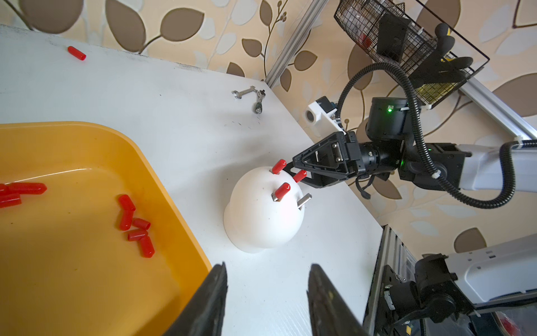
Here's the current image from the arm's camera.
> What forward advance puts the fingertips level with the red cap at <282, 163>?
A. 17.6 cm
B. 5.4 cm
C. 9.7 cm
A.
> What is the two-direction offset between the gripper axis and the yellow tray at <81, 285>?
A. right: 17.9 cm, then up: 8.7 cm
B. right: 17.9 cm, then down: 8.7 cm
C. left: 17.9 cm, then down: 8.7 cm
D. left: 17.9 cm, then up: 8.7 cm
C.
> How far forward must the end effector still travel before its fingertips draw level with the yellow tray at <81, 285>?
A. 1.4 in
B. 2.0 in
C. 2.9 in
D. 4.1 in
B.
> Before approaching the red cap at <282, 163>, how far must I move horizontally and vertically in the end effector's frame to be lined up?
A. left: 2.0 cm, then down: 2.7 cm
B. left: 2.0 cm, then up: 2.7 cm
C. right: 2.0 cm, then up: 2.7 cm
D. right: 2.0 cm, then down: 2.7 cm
D.
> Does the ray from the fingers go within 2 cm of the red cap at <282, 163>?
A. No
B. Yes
A.
